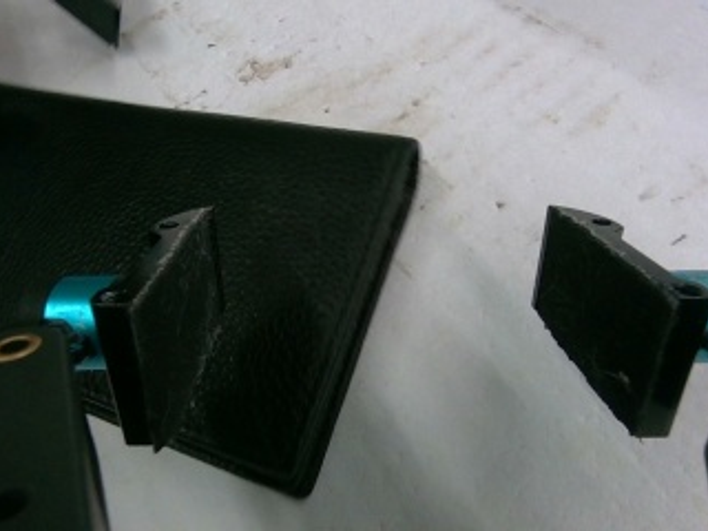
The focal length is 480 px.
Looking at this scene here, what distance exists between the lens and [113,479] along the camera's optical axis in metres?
0.117

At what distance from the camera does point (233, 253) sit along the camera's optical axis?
0.124 meters

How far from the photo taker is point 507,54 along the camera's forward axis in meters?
0.164

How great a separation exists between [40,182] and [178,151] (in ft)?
0.159

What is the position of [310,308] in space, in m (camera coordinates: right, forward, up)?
(-0.011, 0.122, -0.011)

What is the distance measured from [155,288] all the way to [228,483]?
0.196ft

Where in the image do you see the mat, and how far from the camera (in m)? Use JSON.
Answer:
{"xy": [286, 220], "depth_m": 0.124}

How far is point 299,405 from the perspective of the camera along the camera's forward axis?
0.112m

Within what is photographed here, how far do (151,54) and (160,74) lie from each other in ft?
0.050

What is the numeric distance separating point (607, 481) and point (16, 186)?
187 millimetres

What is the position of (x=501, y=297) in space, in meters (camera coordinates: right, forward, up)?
(0.037, 0.123, -0.008)

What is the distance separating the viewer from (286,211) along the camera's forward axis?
12.5cm

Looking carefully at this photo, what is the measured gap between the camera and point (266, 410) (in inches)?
4.47

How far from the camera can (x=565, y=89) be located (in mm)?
153

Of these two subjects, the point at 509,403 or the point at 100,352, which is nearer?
the point at 100,352

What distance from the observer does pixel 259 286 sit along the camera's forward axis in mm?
123

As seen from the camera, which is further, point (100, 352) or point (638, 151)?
point (638, 151)

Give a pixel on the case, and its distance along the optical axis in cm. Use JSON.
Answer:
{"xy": [127, 222], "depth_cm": 13.8}
